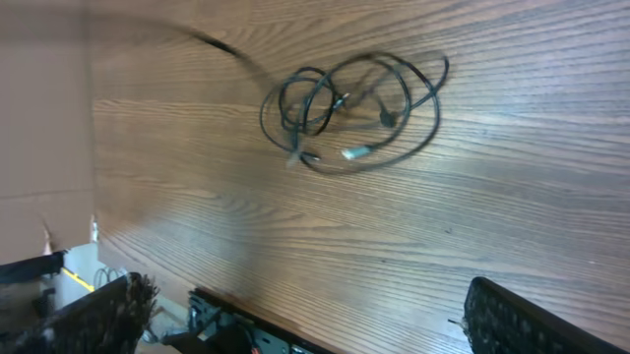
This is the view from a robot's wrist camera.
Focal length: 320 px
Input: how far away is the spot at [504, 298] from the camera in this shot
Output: That's 0.078 metres.
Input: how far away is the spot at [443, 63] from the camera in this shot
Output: That's 0.364 metres.
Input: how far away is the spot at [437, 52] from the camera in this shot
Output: That's 0.366 metres.
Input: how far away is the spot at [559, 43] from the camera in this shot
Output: That's 0.308 metres.
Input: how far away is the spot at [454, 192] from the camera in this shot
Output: That's 0.372 metres.
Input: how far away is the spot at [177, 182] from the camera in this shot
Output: That's 0.638 metres.
